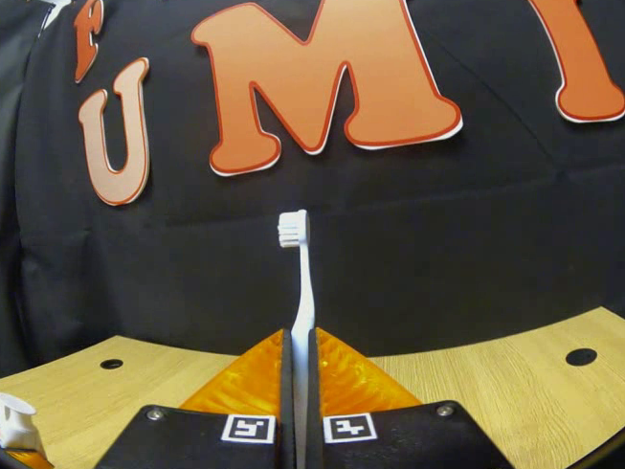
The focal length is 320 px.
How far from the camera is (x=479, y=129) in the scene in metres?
0.352

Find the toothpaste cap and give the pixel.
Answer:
(12, 420)

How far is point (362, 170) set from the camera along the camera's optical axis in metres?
0.411

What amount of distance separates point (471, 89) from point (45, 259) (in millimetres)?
1037

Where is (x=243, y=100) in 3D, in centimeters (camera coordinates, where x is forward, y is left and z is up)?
(42.0, 9.8, 22.4)

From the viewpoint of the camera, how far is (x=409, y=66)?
348 mm

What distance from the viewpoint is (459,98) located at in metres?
0.345

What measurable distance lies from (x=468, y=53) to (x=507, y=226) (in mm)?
271

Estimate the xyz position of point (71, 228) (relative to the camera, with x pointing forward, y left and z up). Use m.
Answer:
(0.597, 0.578, 0.011)

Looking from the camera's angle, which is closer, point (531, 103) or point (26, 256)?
point (531, 103)

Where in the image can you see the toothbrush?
[301, 299]

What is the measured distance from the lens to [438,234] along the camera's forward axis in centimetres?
40.8

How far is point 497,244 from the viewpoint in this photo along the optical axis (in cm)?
39.0

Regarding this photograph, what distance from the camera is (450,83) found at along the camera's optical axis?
0.342 meters

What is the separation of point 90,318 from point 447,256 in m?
0.833

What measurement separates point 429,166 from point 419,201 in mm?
55

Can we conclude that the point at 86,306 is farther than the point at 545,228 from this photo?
Yes

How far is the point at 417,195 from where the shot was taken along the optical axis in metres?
0.402
